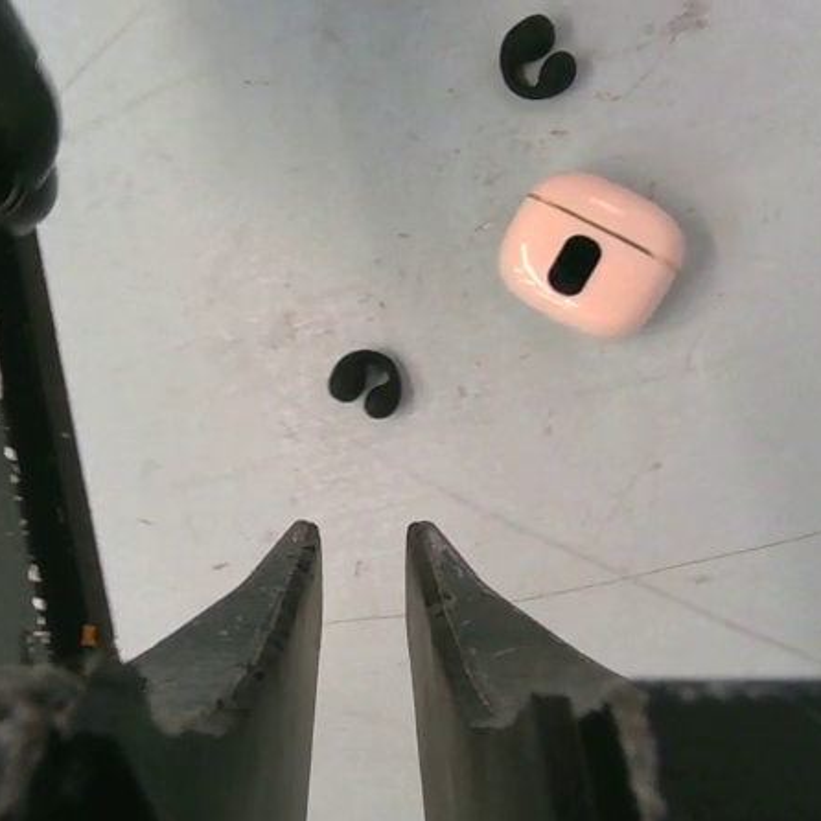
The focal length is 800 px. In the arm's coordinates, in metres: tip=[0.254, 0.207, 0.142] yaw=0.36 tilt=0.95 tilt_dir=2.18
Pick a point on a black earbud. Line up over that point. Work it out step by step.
Black earbud: at (365, 372)
Spot straight below the gripper: (493, 500)
Error right in the image ≈ -0.044 m
Error up in the image ≈ 0.045 m
Image right, in the arm's axes = (cos(yaw), sin(yaw)) = (cos(0.36), sin(0.36)) = (0.936, 0.352)
Image up, in the arm's axes = (-sin(yaw), cos(yaw)) = (-0.352, 0.936)
Move = error right · image right + error up · image up = -0.044 · (0.936, 0.352) + 0.045 · (-0.352, 0.936) = (-0.057, 0.027) m
Goal = tip + move = (0.254, 0.207) + (-0.057, 0.027) = (0.197, 0.234) m
Distance to move = √((-0.057)² + 0.027²) = 0.063 m
Lined up before the move (within 0.02 m)? 0.063 ≥ 0.02, so no
